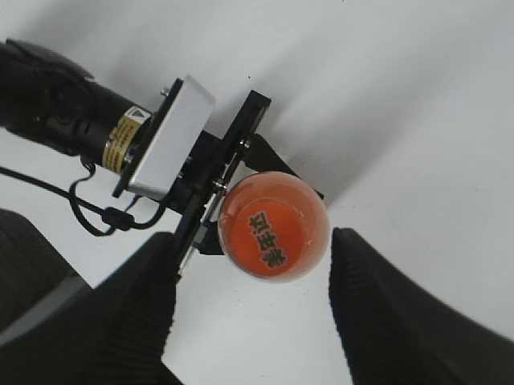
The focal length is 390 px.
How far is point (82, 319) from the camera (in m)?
0.075
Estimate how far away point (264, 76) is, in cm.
39.3
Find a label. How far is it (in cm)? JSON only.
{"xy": [124, 132], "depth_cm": 28.5}
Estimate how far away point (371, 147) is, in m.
0.380
